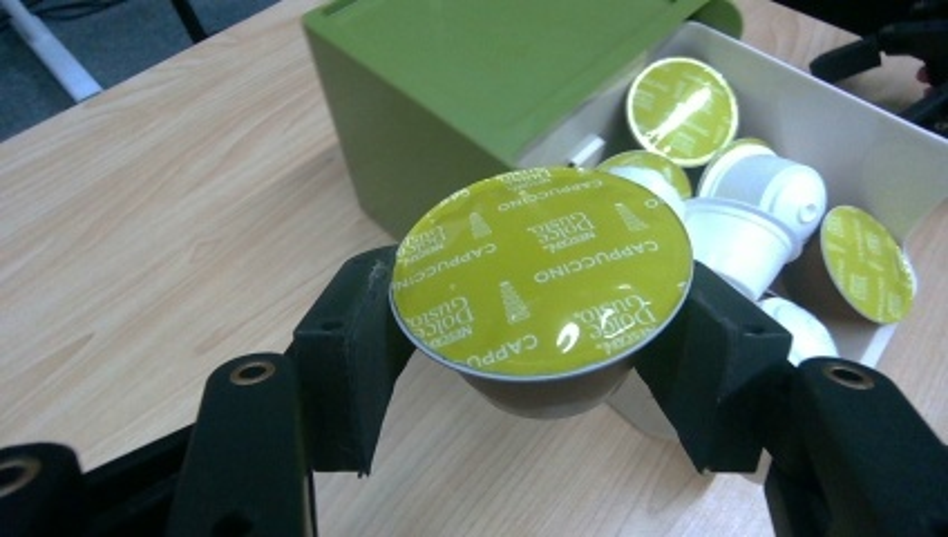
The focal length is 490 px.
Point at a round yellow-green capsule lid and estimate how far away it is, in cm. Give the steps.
Location: (866, 262)
Edges: (830, 210), (900, 317)
Apparent span = √((900 - 830)² + (317 - 210)²) = 128 px
True span ≈ 5.3 cm
Distance = focal length · true span / apparent span = 490 · 5.3 / 128 = 20.3 cm
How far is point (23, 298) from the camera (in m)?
0.283
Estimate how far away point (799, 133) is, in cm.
21.8
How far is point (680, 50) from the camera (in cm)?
22.9
